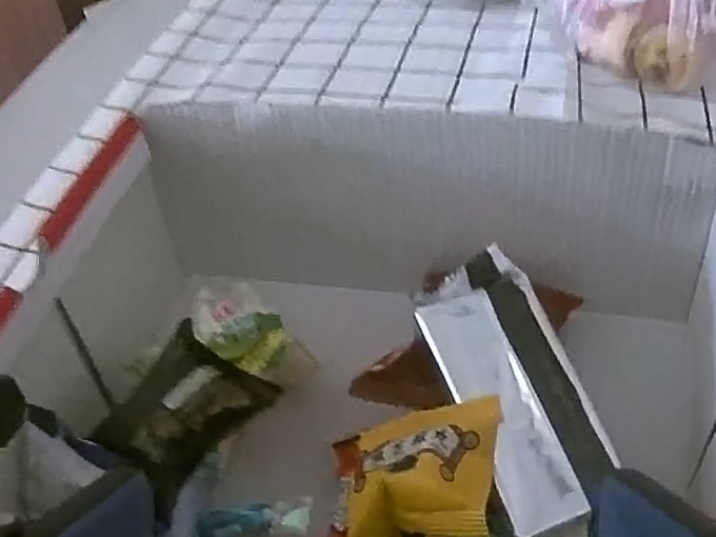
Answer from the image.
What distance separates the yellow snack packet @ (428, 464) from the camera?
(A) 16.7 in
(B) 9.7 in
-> B
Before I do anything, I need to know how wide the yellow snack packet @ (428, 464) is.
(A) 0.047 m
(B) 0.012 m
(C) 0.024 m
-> A
